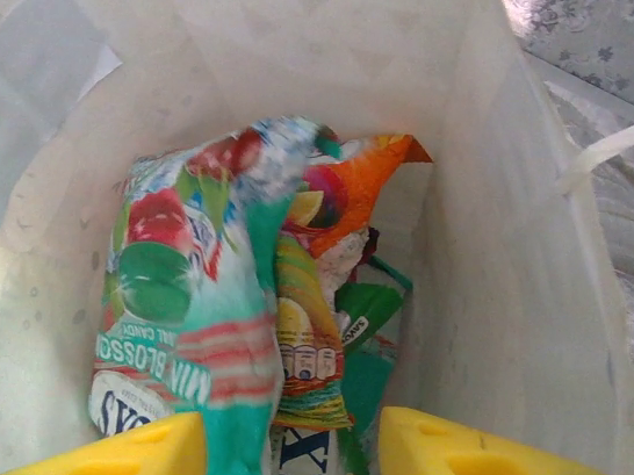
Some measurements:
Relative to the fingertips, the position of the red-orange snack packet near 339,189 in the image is higher.
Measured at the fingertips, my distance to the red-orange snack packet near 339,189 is 4.8 inches.
